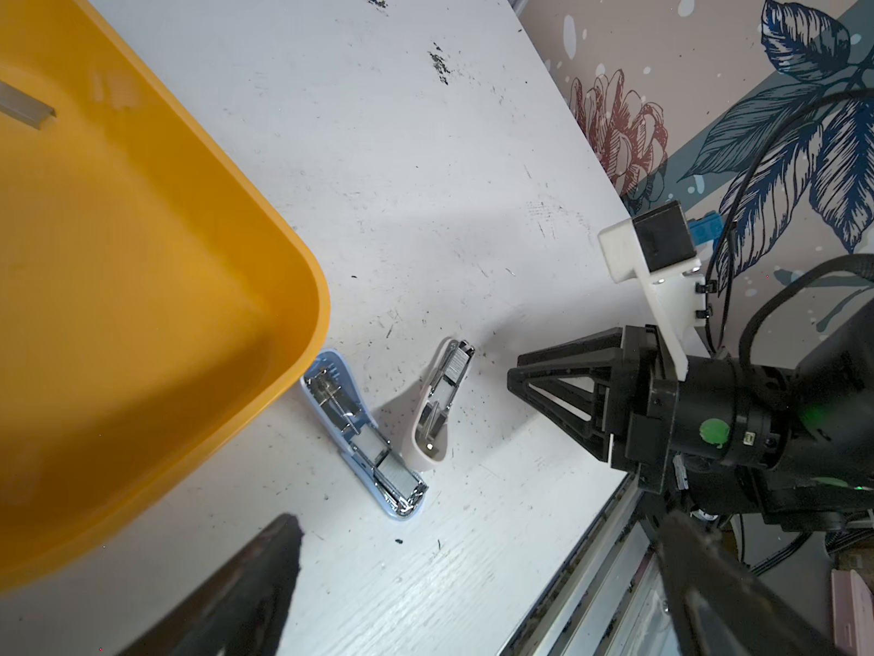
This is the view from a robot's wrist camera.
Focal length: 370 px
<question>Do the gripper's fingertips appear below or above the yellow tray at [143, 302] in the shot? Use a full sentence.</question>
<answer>In the shot, the gripper's fingertips are below the yellow tray at [143, 302].</answer>
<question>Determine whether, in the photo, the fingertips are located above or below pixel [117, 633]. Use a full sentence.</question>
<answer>In the photo, the fingertips are above pixel [117, 633].</answer>
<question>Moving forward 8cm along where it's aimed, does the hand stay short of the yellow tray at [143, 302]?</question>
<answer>Yes</answer>
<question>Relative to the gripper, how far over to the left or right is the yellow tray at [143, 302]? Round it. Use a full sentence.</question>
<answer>The sideways correction needed to align the end effector with the yellow tray at [143, 302] is 18cm to the left.</answer>
